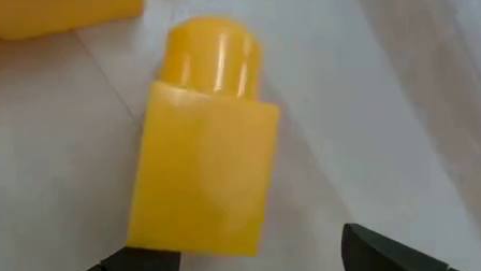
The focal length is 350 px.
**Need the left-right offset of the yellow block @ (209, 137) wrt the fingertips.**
Best guess: 1.5 centimetres left.

